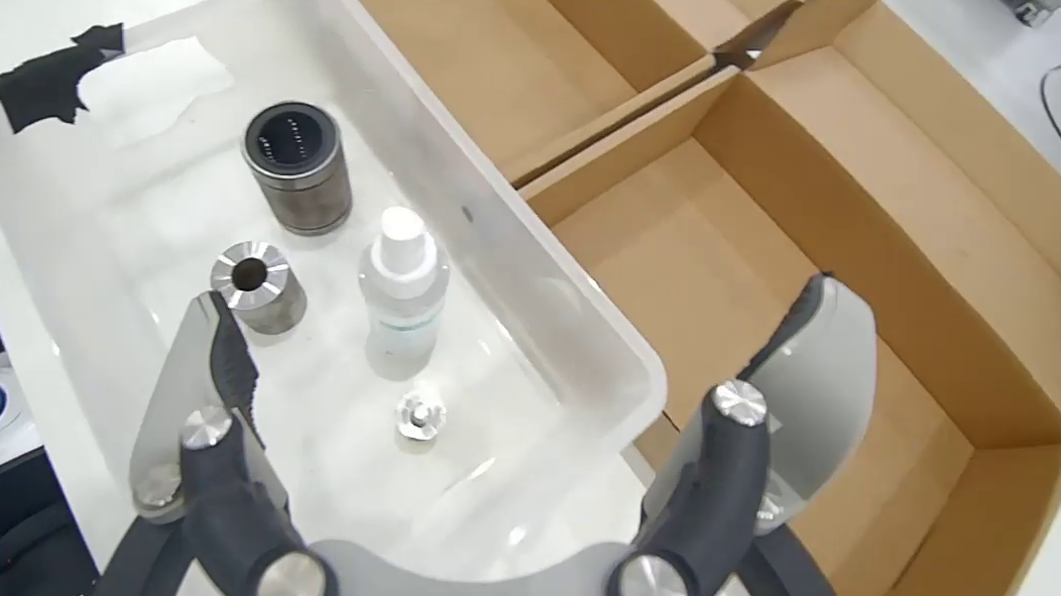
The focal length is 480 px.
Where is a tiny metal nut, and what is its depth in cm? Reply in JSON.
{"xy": [418, 414], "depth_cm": 27.0}
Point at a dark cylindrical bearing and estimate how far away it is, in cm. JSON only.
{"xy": [300, 170], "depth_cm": 25.5}
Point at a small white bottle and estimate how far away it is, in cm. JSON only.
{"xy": [400, 296], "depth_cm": 20.1}
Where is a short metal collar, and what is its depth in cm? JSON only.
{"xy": [257, 280], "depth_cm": 25.7}
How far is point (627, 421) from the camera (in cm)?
19.6
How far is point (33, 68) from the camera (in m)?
0.223
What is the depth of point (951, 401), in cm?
31.5
